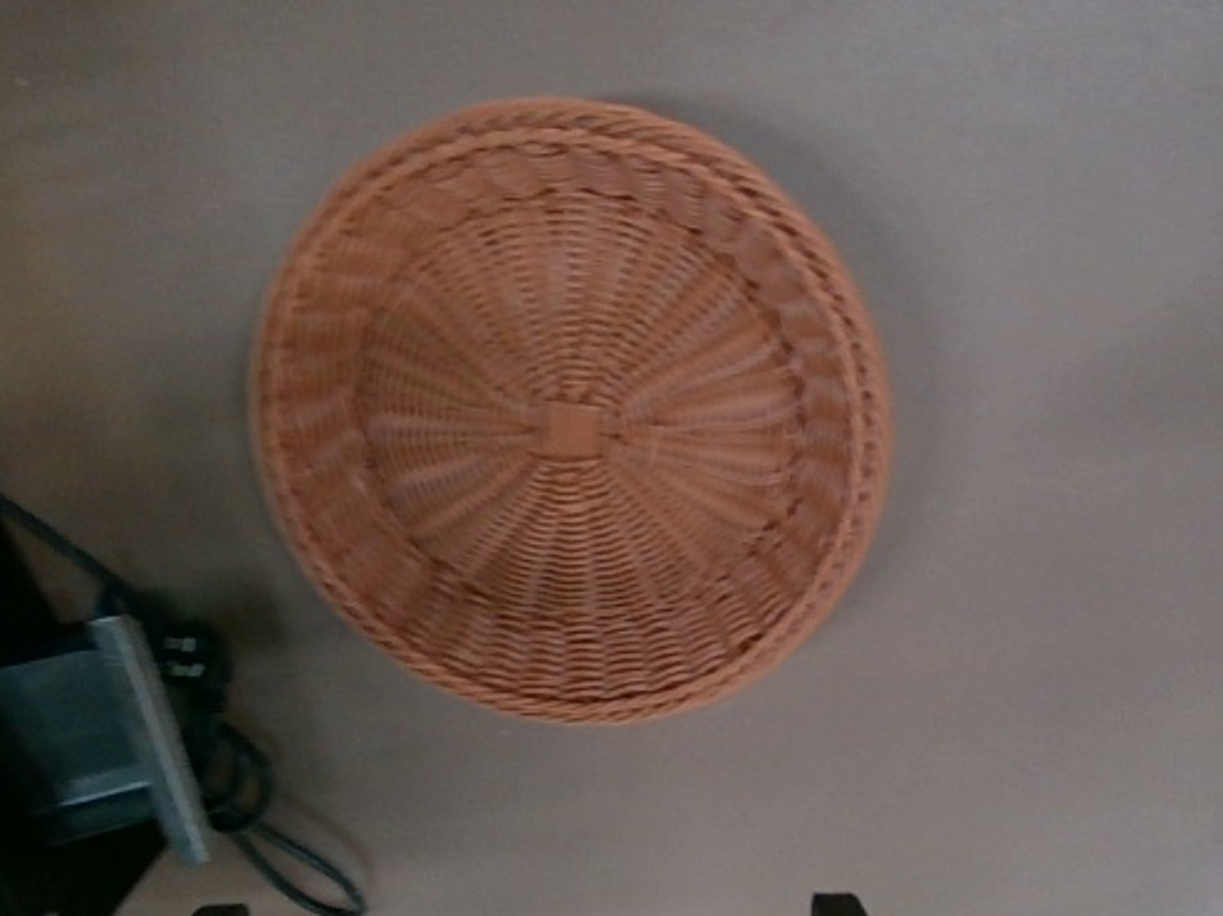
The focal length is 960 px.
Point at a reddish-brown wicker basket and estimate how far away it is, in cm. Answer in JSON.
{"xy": [573, 402], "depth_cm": 47.2}
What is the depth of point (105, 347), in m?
0.488
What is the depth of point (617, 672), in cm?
50.8
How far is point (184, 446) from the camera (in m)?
0.508
